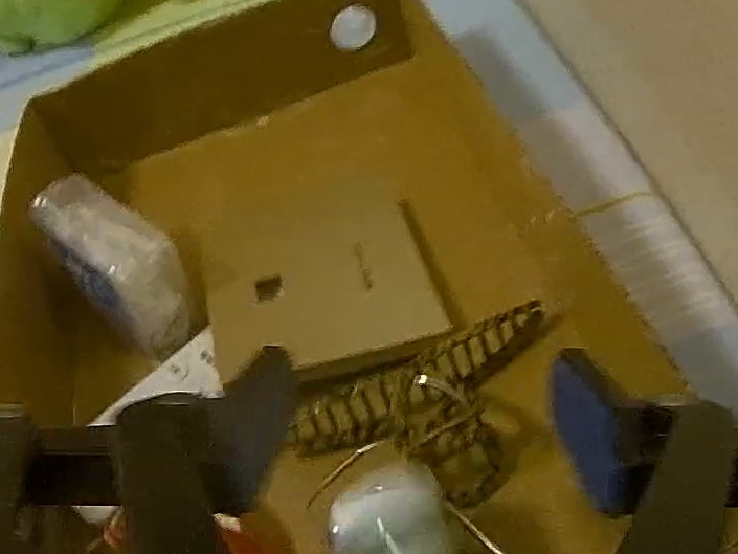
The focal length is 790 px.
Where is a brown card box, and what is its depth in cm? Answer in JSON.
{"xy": [321, 277], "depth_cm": 30.9}
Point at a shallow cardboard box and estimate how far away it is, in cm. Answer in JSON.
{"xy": [241, 111], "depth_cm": 42.7}
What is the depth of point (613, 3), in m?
0.325
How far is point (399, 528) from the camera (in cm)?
19.0
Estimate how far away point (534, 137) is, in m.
0.384
